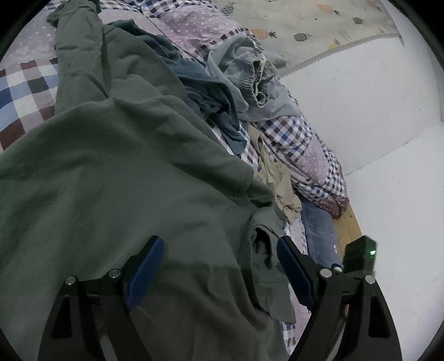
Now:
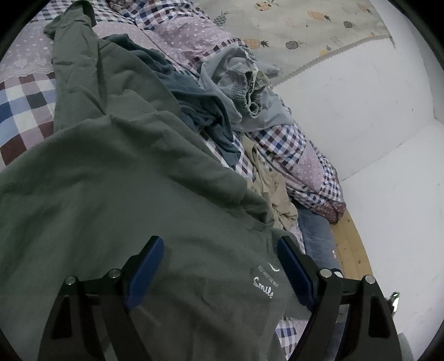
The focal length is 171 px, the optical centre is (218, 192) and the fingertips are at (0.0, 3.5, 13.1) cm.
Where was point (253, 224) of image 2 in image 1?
[258, 213]
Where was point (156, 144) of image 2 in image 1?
[160, 128]
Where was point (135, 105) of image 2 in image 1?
[140, 88]
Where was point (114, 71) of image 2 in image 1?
[119, 56]
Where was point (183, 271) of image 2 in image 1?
[185, 259]
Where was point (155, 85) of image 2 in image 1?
[161, 70]
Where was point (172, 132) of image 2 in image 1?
[178, 116]
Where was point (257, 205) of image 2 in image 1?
[263, 195]
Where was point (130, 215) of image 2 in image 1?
[131, 200]
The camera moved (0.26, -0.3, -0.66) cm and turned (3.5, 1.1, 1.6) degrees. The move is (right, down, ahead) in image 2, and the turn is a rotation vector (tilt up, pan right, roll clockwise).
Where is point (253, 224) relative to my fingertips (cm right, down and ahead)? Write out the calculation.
Same point in image 1: (258, 213)
Lens distortion: small
Corrected for the turn = (258, 213) rotated by (-3.5, -1.1, -1.6) degrees = (256, 222)
Shift in x = 256 - 253 = 3 px, too small to triangulate
Depth ≈ 32.2 cm
Right of the camera = (x - centre x) × depth / focal length = (253 - 218) × 32.2 / 171 = 6.6 cm
Down from the camera = (y - centre y) × depth / focal length = (224 - 192) × 32.2 / 171 = 6.0 cm
Offset = (right, down, depth) - fingertips = (6.6, 6.0, 32.2) - (0.0, 3.5, 13.1) = (6.6, 2.5, 19.1) cm
Is that point where the fingertips would close? no
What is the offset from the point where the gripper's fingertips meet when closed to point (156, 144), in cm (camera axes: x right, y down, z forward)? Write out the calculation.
Same point in image 1: (160, 128)
Lens distortion: small
Corrected for the turn = (160, 128) rotated by (-3.5, -1.1, -1.6) degrees = (156, 141)
Shift in y = 141 - 144 = -3 px, too small to triangulate
Depth ≈ 17.1 cm
Right of the camera ≈ -6.7 cm
Down from the camera ≈ -5.2 cm
Offset = (right, down, depth) - fingertips = (-6.7, -5.2, 17.1) - (0.0, 3.5, 13.1) = (-6.7, -8.7, 4.0) cm
Is that point where the fingertips would close? no
